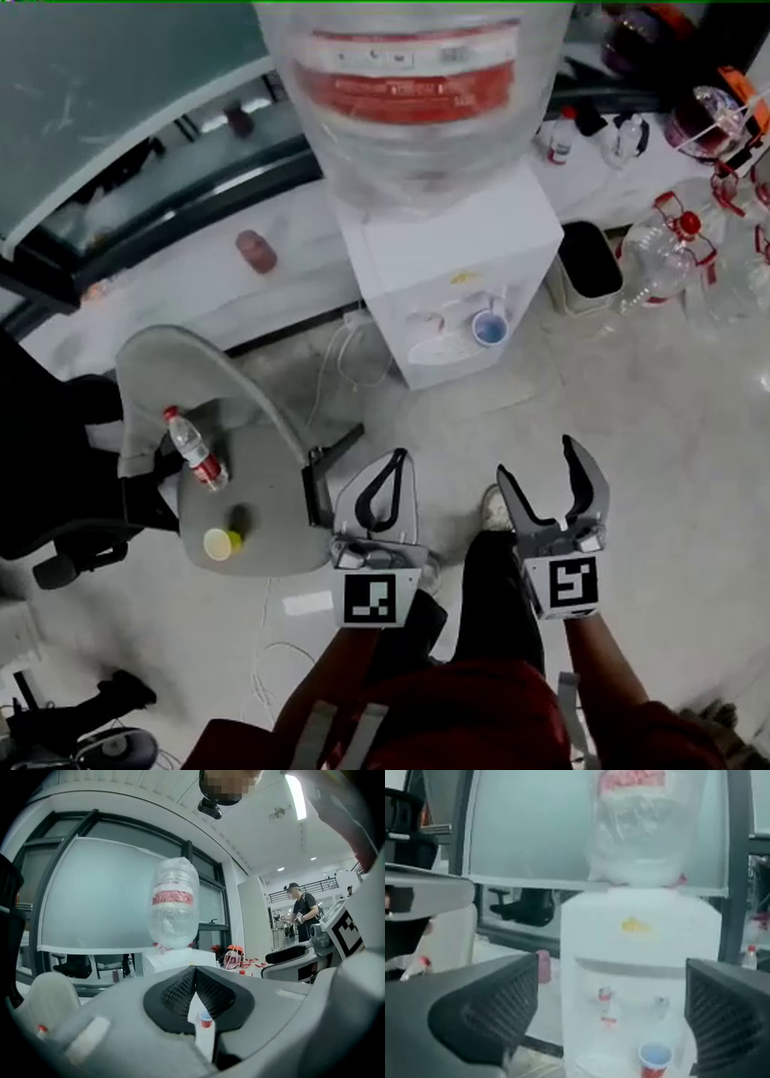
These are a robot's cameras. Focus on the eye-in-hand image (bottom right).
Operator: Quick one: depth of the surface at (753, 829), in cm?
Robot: about 65.0 centimetres
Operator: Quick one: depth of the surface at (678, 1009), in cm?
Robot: about 40.5 centimetres
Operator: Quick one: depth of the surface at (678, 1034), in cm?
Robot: about 41.8 centimetres
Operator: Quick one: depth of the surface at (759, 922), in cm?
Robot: about 97.3 centimetres
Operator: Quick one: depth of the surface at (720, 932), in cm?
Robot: about 31.4 centimetres
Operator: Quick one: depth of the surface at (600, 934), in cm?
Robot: about 37.5 centimetres
